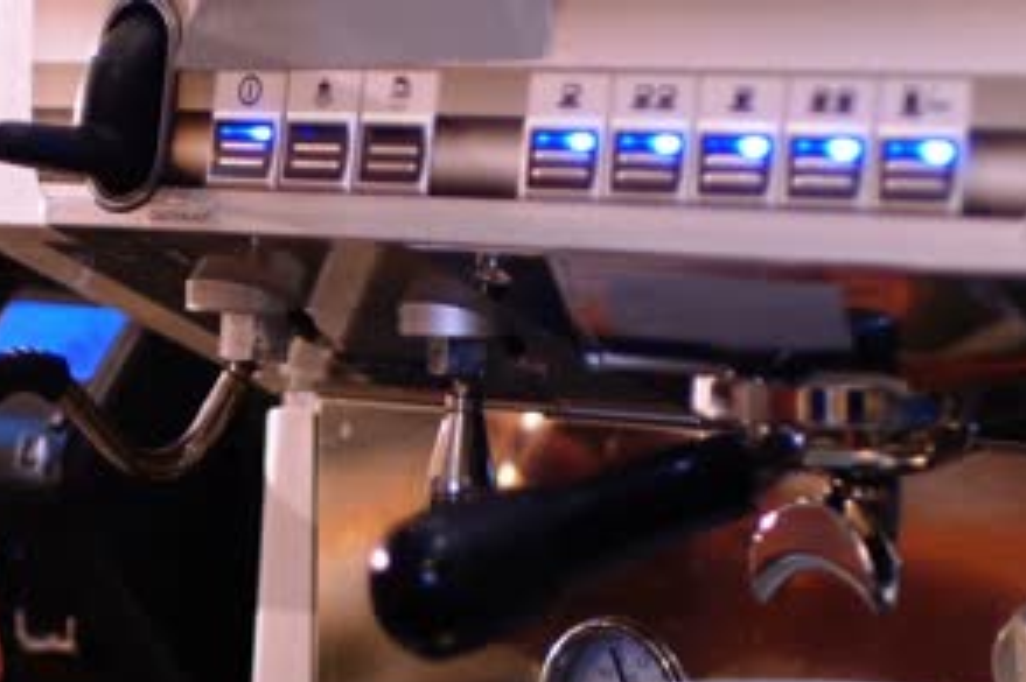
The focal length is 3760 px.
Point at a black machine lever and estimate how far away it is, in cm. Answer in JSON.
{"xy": [555, 540], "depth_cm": 110.2}
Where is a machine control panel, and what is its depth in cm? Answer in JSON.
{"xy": [600, 134], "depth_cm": 111.9}
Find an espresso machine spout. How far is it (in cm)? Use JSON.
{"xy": [460, 372], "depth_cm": 120.6}
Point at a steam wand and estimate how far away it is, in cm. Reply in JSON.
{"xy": [75, 410], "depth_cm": 129.2}
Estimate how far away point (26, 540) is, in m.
1.49
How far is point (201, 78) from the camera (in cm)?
119.7
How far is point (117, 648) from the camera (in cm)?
151.1
